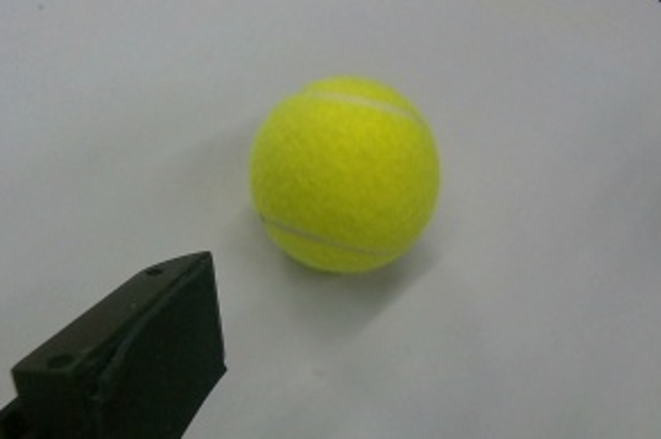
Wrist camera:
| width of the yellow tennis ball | 0.06 metres |
